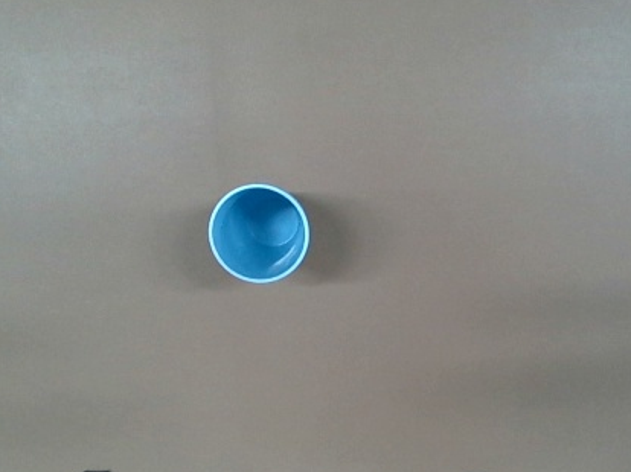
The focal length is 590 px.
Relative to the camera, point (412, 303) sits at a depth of 56.5 centimeters.
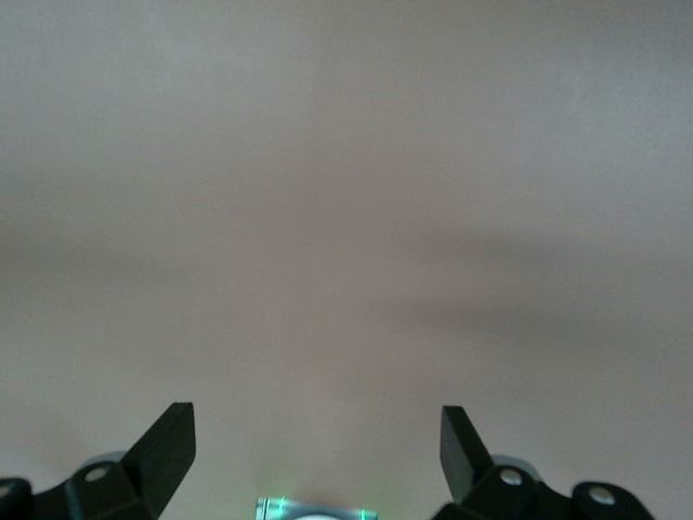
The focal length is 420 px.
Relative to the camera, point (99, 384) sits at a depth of 60.1 centimeters.
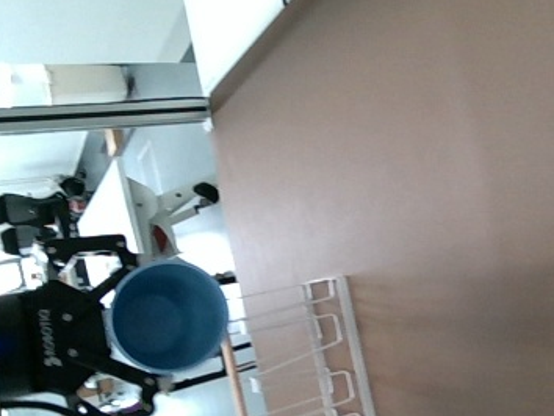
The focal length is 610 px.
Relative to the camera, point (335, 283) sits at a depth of 87.3 centimeters.
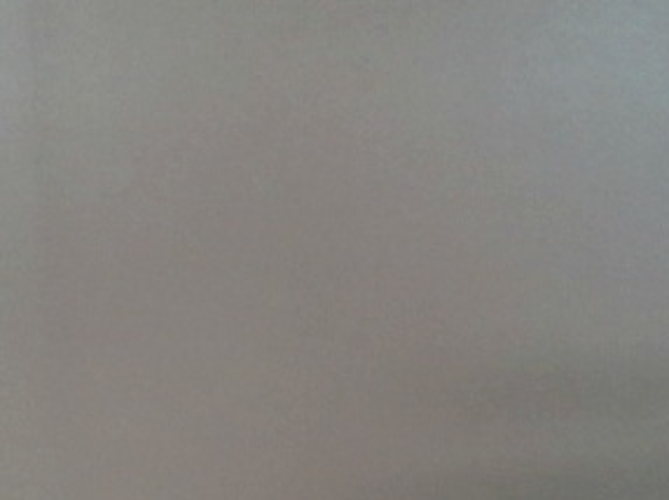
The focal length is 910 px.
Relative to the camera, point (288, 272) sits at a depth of 56.7 centimeters.
